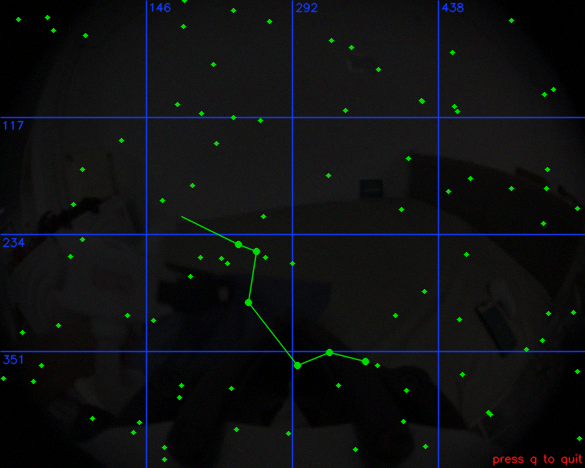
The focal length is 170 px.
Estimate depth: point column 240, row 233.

The depth is 778mm.

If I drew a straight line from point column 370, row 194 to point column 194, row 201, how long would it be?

Somewhere around 1252mm.

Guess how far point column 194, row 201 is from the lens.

It's 1106mm away.

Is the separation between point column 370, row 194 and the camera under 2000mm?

Yes.

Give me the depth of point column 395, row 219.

Its depth is about 711mm.

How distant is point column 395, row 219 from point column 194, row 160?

I'd say 1251mm.

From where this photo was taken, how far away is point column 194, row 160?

986mm from the camera.

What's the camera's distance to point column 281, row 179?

Around 1069mm.

